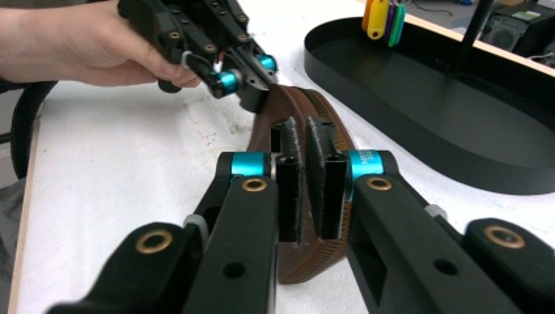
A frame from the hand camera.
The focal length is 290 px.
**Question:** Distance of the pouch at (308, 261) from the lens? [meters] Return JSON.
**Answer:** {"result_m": 0.131}

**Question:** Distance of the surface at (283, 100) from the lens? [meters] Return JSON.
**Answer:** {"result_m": 0.160}

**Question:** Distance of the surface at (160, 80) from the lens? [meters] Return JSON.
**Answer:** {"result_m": 0.265}

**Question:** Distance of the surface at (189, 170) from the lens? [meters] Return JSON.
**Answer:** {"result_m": 0.234}

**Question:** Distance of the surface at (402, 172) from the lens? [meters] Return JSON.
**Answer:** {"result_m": 0.224}

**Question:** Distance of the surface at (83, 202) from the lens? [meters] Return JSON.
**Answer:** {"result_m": 0.216}

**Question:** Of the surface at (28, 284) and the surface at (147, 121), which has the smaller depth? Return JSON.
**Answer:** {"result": "surface at (28, 284)"}

